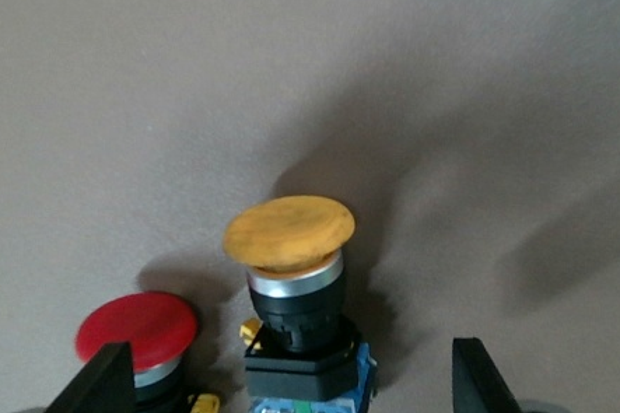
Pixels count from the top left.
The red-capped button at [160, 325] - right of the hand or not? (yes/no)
no

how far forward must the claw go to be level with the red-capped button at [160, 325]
1.0 in

